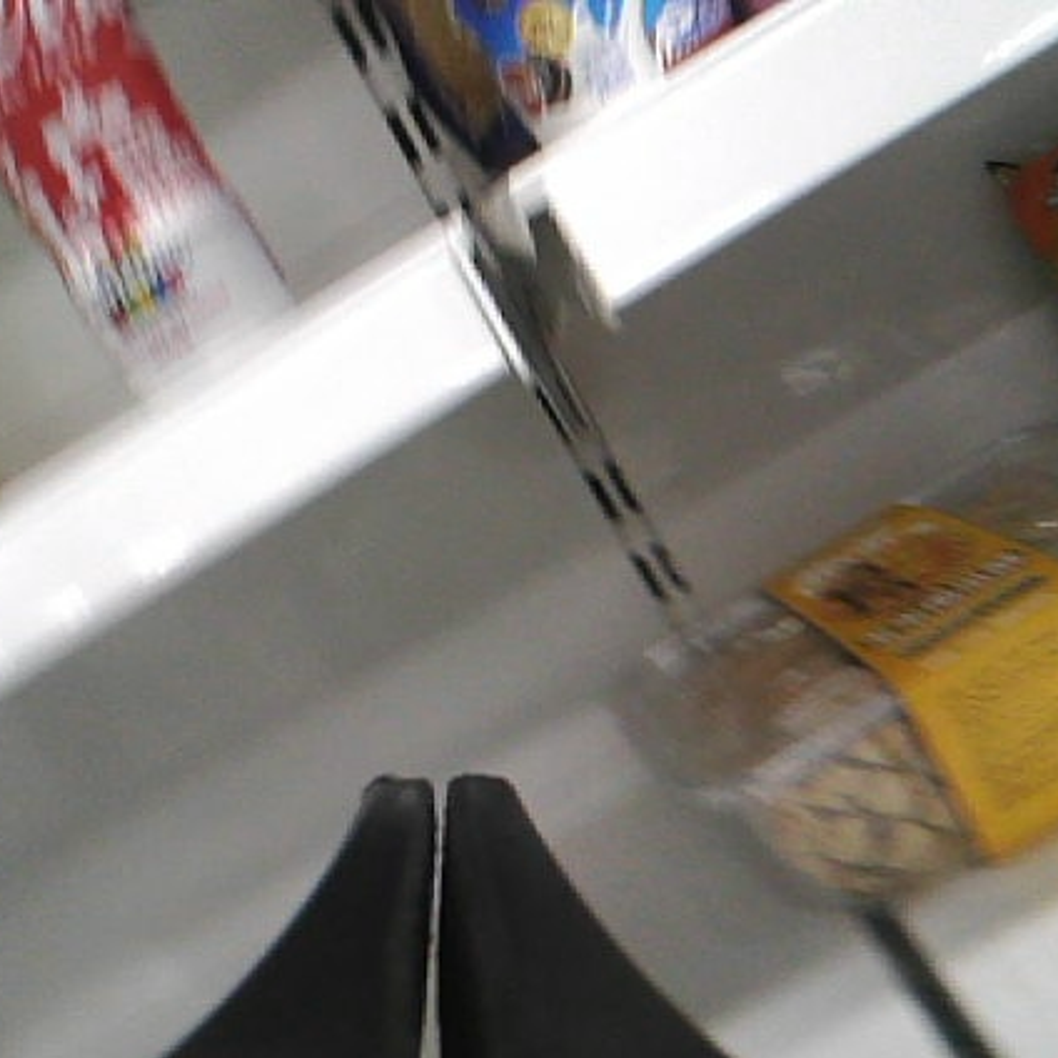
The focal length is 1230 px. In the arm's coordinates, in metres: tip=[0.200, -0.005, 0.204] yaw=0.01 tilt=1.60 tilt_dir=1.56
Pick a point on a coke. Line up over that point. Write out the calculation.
Coke: at (106, 175)
Going straight down, the gripper lands: below the picture
Error right in the picture: about -0.039 m
Error up in the picture: about 0.214 m
Picture right, in the arm's axes = (cos(yaw), sin(yaw)) = (cos(0.01), sin(0.01)) = (1.000, 0.010)
Picture up, in the arm's axes = (-sin(yaw), cos(yaw)) = (-0.010, 1.000)
Move = error right * picture right + error up * picture up = -0.039 * (1.000, 0.010) + 0.214 * (-0.010, 1.000) = (-0.041, 0.214) m
New position = tip + move = (0.200, -0.005) + (-0.041, 0.214) = (0.159, 0.209) m
Distance to move = sqrt((-0.041)^2 + 0.214^2) = 0.218 m
Already lined up (within 0.02 m)? 0.218 >= 0.02, so no
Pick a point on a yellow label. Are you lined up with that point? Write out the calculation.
Yellow label: at (941, 677)
Going straight down, the gripper lands: below the picture
Error right in the picture: about 0.090 m
Error up in the picture: about 0.285 m
Picture right, in the arm's axes = (cos(yaw), sin(yaw)) = (cos(0.01), sin(0.01)) = (1.000, 0.010)
Picture up, in the arm's axes = (-sin(yaw), cos(yaw)) = (-0.010, 1.000)
Move = error right * picture right + error up * picture up = 0.090 * (1.000, 0.010) + 0.285 * (-0.010, 1.000) = (0.087, 0.286) m
New position = tip + move = (0.200, -0.005) + (0.087, 0.286) = (0.287, 0.281) m
Distance to move = sqrt(0.087^2 + 0.286^2) = 0.299 m
Lined up (within 0.02 m)? 0.299 >= 0.02, so no
